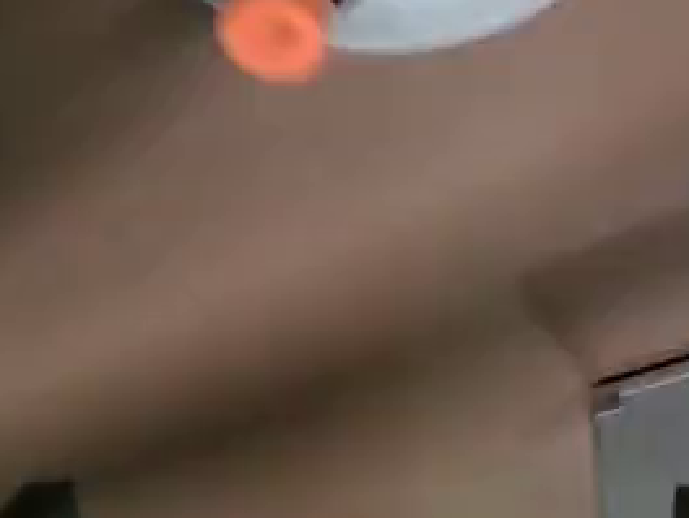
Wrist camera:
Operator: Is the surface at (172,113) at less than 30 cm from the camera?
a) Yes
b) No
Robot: b)
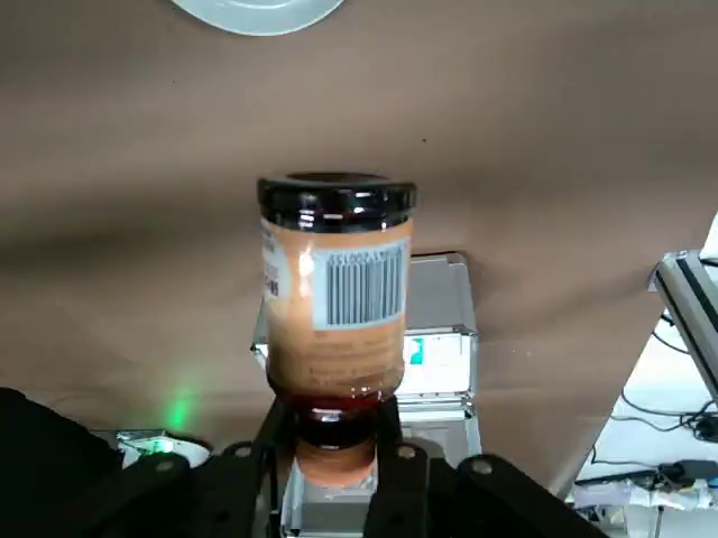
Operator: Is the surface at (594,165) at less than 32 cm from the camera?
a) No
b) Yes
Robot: a)
